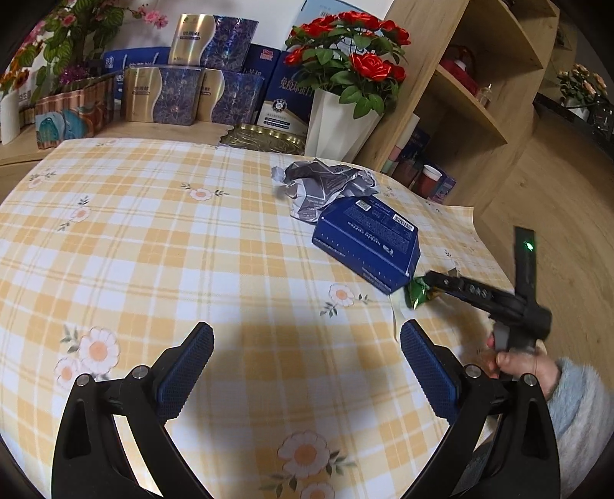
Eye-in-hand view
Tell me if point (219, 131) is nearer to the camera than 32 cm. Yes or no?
no
